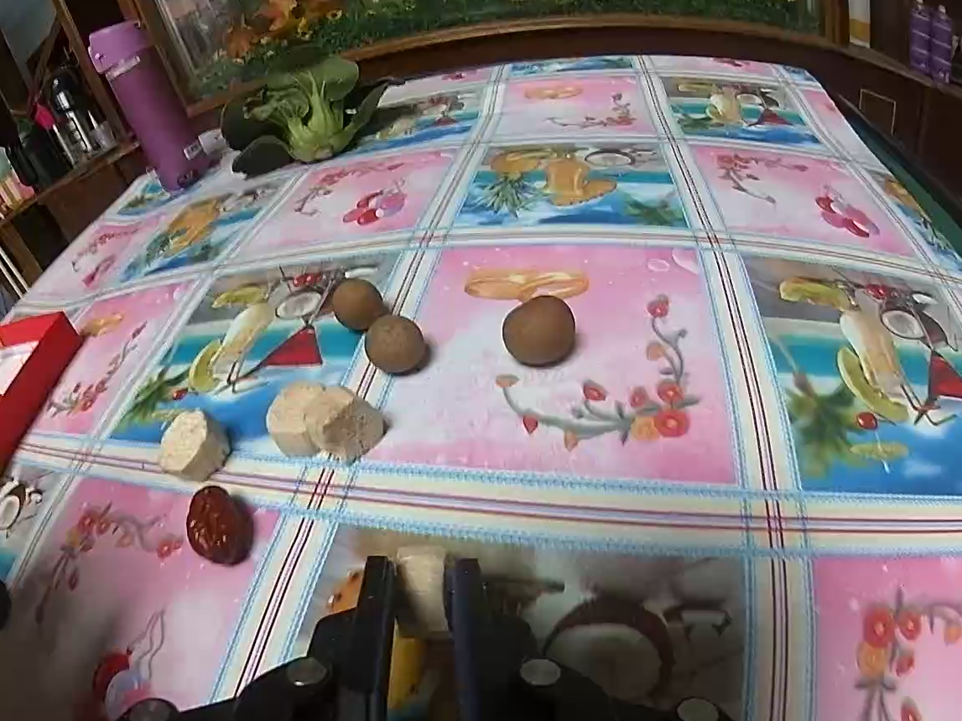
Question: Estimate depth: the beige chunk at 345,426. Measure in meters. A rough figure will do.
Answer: approx. 0.16 m

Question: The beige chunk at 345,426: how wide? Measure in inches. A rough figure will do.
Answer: approx. 1 in

